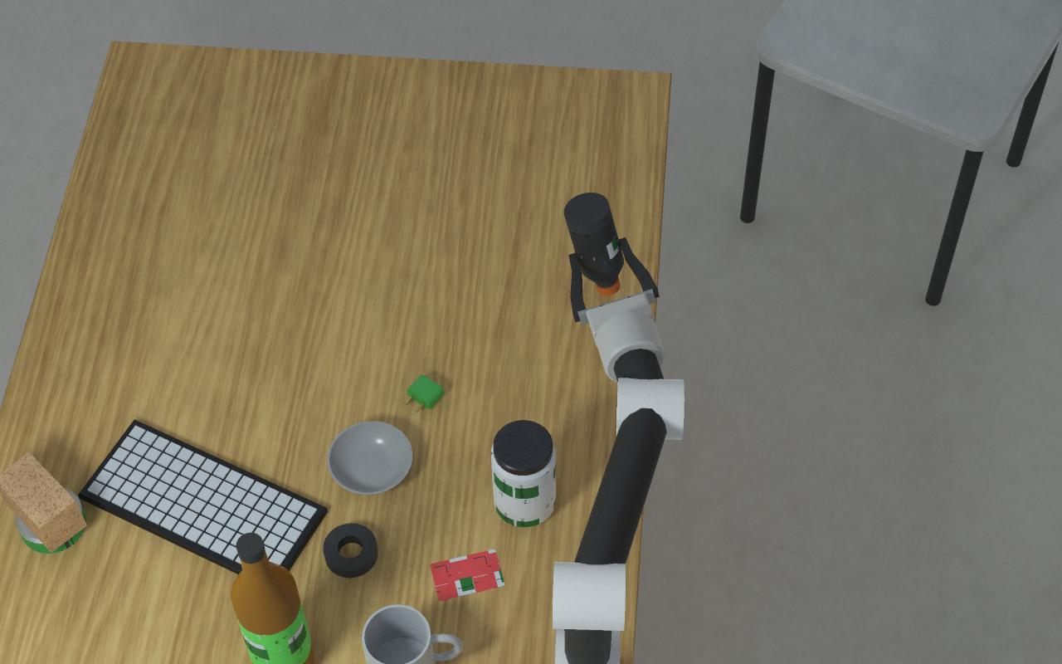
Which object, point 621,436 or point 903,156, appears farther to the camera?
point 903,156

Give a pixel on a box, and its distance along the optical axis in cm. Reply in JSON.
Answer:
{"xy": [41, 502], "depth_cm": 228.9}

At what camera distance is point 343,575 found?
233.2 centimetres

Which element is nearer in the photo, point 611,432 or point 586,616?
point 586,616

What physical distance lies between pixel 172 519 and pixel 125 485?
0.084 m

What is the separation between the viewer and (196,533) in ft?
7.731

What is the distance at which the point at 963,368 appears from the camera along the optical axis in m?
3.276

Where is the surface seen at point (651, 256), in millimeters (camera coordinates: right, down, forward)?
(172, -107, 2619)

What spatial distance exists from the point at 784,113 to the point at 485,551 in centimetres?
156.1

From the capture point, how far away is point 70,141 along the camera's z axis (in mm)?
3611

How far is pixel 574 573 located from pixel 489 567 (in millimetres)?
469

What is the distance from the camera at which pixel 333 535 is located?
7.707ft

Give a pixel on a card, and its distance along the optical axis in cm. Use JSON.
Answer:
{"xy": [467, 574], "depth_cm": 233.5}

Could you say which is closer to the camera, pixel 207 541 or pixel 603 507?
pixel 603 507

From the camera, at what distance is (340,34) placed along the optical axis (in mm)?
3765

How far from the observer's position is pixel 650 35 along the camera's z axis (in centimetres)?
375.0

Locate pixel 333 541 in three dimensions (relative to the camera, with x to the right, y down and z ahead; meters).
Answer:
(-0.251, 0.267, 2.344)

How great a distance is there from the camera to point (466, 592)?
2.321 m

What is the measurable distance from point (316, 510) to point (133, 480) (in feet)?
0.807
